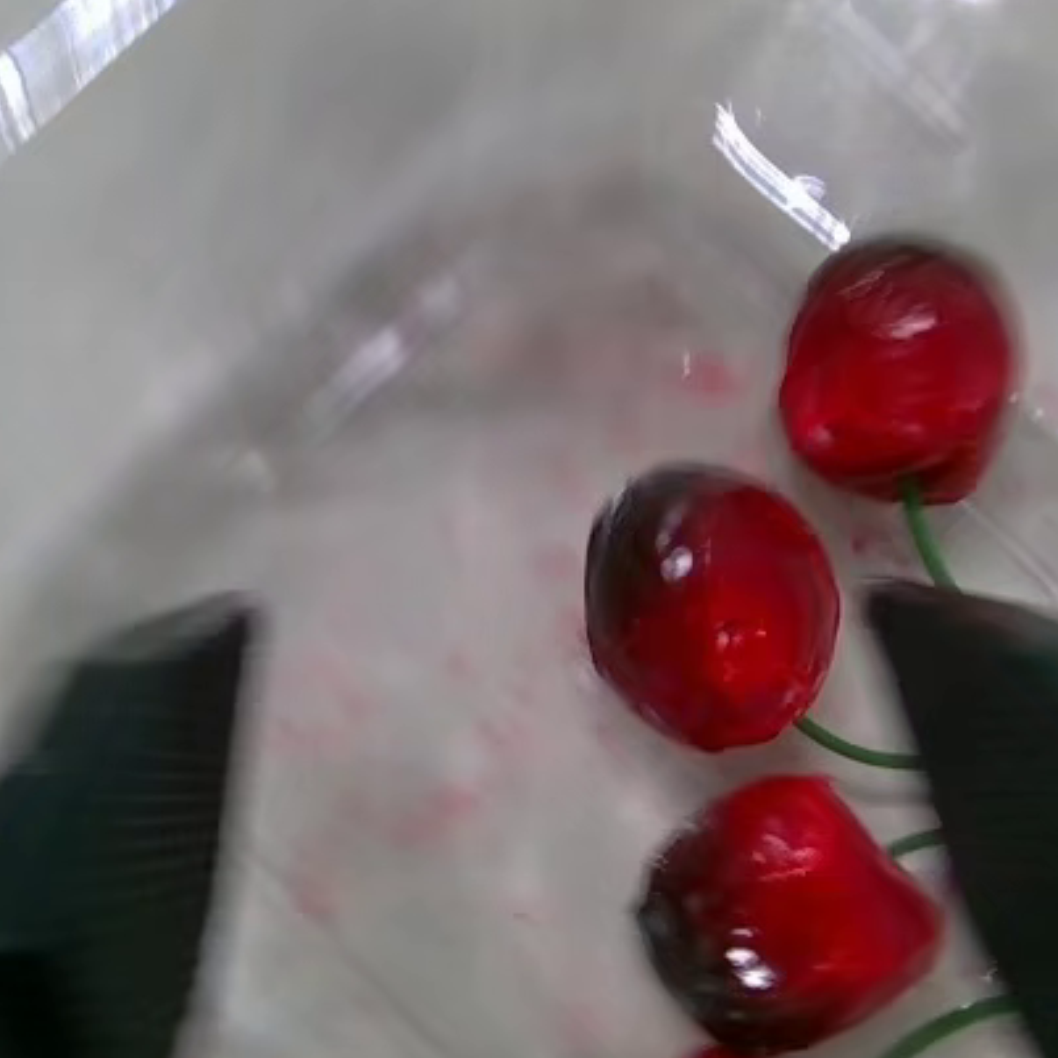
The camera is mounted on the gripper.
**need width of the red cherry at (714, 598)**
0.028 m

